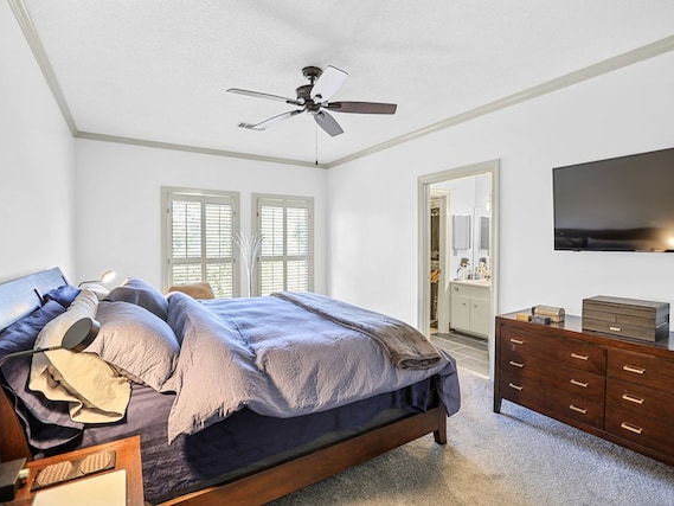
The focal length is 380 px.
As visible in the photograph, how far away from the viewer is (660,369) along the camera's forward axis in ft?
6.53

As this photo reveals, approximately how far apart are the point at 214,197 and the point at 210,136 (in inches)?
36.5

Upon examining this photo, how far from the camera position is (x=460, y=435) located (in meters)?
2.56

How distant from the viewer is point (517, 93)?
3122 millimetres

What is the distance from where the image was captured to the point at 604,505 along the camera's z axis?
6.08ft

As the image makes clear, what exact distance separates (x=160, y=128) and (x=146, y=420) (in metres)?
3.58

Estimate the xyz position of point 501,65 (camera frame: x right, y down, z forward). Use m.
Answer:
(1.18, -1.34, 2.65)

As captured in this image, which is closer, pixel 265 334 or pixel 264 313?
pixel 265 334

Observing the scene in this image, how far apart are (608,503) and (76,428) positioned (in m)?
2.51

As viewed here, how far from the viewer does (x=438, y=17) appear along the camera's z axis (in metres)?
2.10

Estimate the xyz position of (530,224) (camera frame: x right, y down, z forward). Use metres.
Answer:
(1.65, -0.24, 3.13)

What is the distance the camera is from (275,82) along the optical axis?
300cm

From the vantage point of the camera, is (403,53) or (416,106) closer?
(403,53)

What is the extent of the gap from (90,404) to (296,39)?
225 centimetres

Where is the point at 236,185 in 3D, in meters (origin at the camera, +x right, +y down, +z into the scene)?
(-1.43, -0.96, 5.42)

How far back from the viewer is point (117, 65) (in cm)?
278

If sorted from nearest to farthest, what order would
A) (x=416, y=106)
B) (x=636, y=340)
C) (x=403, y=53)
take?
(x=636, y=340) → (x=403, y=53) → (x=416, y=106)

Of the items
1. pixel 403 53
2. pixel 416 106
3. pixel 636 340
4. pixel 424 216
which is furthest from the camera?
pixel 424 216

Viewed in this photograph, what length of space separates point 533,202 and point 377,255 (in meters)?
2.31

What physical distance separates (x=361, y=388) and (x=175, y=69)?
8.44 ft

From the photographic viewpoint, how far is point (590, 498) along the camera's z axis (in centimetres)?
191

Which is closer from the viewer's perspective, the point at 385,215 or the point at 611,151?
the point at 611,151

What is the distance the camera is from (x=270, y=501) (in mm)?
1910
